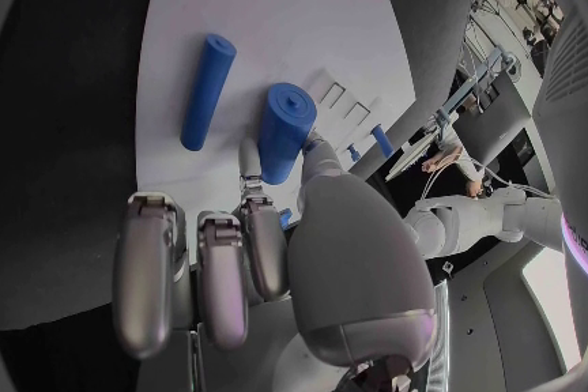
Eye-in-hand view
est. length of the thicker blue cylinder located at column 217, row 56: 48 millimeters
